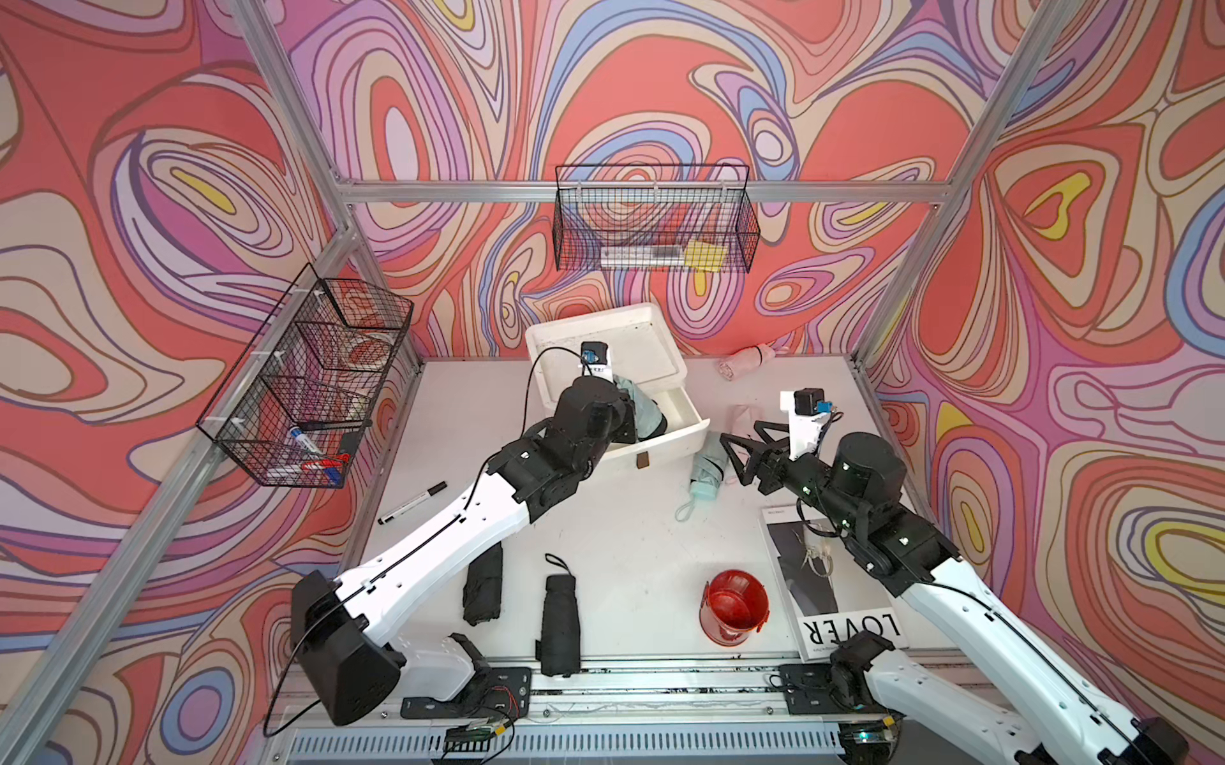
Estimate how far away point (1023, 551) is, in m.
0.769
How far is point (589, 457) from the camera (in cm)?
55.8
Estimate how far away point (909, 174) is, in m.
0.911
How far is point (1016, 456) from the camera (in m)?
0.777
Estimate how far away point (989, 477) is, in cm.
83.5
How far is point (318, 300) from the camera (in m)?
0.823
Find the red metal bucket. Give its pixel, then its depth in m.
(735, 604), 0.824 m
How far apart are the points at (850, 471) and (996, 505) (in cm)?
51.8
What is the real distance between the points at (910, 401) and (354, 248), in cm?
125.2
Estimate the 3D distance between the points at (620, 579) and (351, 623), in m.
0.551
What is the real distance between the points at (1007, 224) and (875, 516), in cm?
62.7
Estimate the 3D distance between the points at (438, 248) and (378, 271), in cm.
14.9
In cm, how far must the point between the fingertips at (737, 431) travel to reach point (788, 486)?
11.7
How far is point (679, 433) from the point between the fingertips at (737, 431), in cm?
13.0
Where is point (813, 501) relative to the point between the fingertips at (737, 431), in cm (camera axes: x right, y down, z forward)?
7.2, 8.5, -10.1
